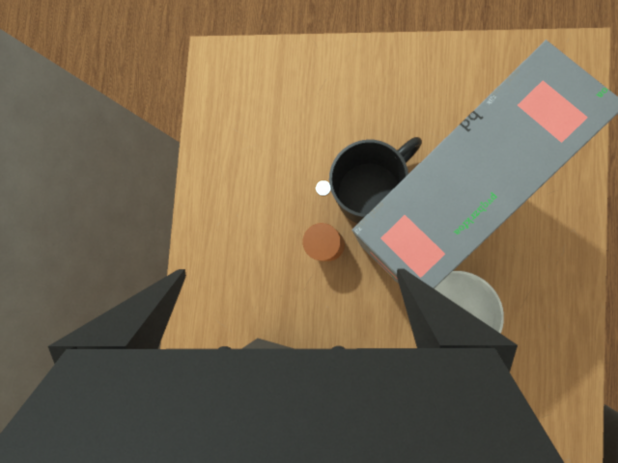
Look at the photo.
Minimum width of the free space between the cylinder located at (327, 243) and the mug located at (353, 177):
22 mm
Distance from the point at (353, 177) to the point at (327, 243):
116 mm
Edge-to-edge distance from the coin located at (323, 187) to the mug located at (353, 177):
8 mm
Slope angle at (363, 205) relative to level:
0 degrees
